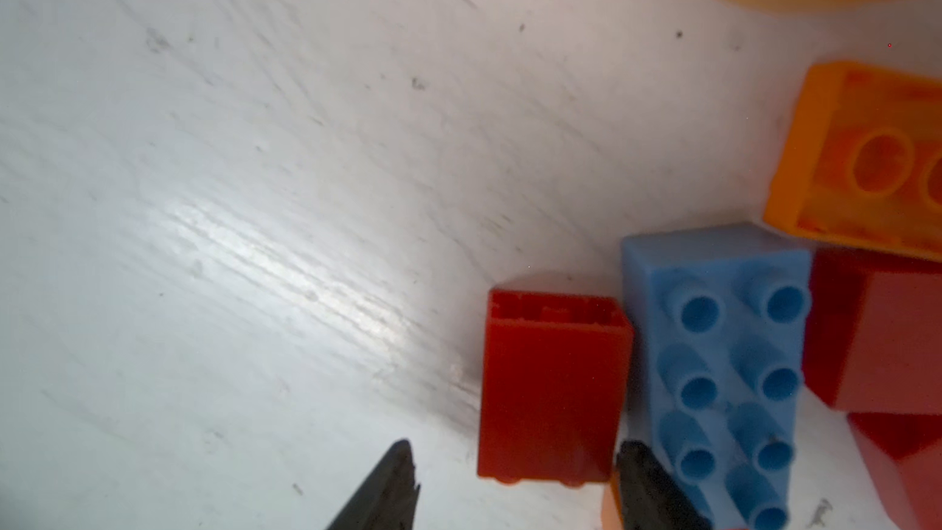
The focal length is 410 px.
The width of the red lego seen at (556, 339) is thirty-one millimetres.
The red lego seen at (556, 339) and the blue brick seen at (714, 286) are thirty-three millimetres apart.
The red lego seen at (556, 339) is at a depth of eighty-six millimetres.
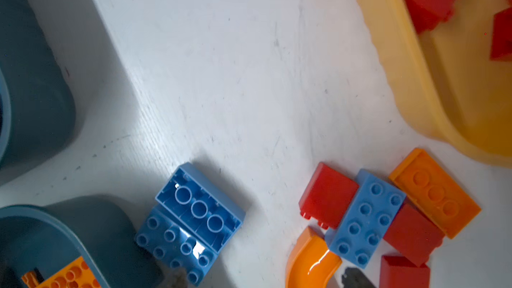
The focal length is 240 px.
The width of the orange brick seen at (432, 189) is thirty-two millimetres.
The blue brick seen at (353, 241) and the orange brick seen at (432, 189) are seventy-two millimetres apart.
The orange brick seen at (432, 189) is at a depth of one hundred eighty-six millimetres.
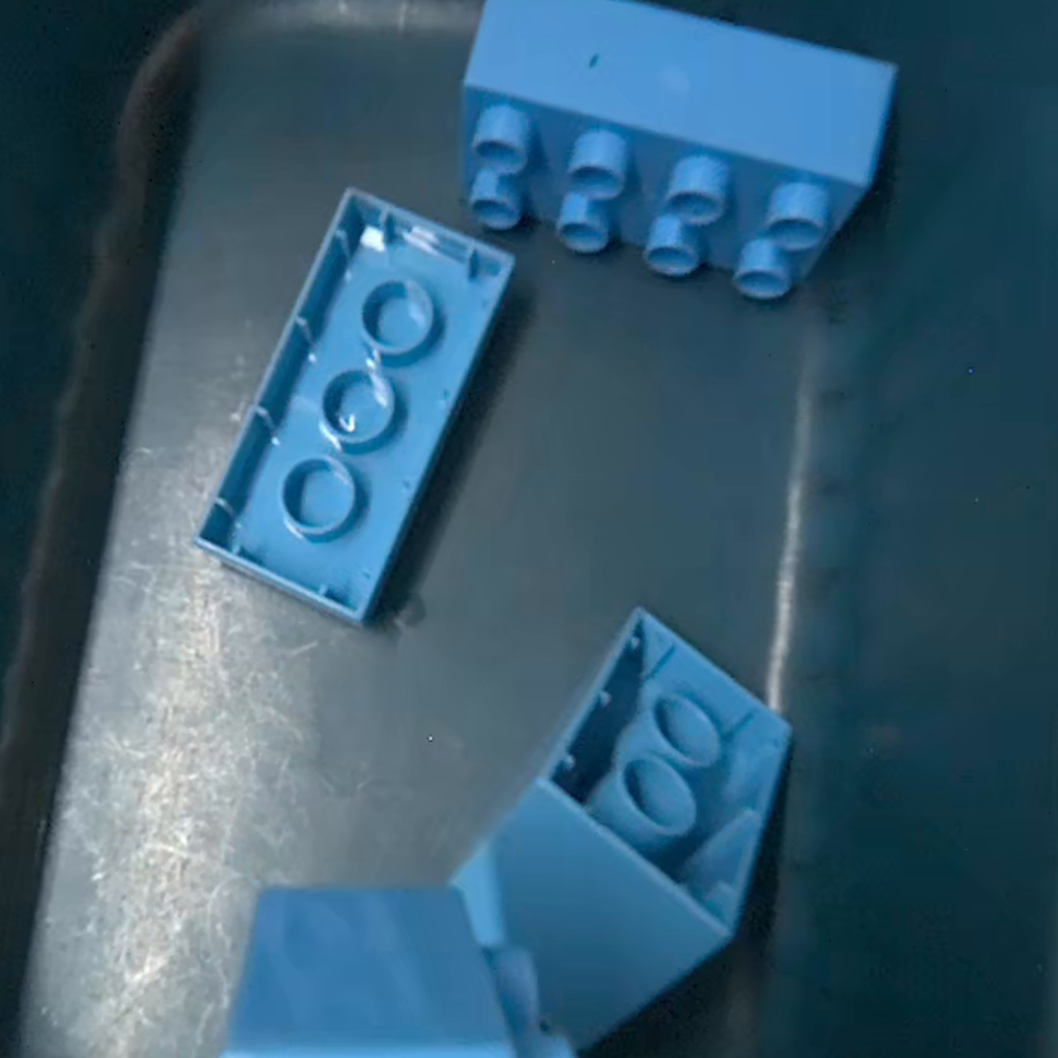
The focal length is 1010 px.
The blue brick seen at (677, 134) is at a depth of one hundred fifty-six millimetres.
